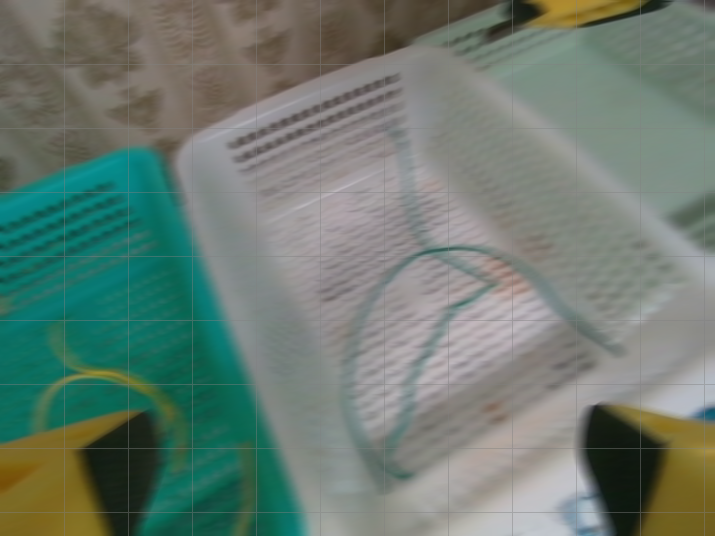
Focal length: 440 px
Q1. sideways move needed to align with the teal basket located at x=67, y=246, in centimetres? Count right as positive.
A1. -26.2

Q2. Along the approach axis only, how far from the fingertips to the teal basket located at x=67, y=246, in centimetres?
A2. 28.1

